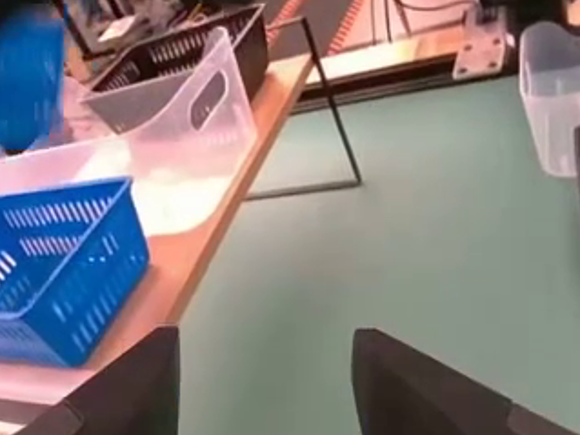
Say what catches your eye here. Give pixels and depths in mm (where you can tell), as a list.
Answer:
- shelf (257, 408): 438 mm
- clear basket (177, 113)

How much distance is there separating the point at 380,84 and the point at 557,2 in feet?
0.676

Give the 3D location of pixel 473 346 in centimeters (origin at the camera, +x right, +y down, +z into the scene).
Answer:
(12.5, 9.0, 42.0)

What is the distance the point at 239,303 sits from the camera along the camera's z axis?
53.9 centimetres

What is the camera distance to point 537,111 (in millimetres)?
505

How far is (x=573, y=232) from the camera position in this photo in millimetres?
472

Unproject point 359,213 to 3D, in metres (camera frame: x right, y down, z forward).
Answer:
(0.064, -0.003, 0.579)

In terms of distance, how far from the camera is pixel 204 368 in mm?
489

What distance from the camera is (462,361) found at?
1.360 feet

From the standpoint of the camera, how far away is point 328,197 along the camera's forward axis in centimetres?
61.9

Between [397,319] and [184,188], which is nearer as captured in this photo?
[184,188]

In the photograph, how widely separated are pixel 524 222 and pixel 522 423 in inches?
17.87

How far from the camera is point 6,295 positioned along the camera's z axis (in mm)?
390

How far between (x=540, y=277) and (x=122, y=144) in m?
0.310

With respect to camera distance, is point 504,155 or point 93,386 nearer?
point 93,386

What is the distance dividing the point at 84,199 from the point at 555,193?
375mm

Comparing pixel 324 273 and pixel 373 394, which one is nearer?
pixel 373 394

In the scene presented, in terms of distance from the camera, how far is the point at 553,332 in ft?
1.339
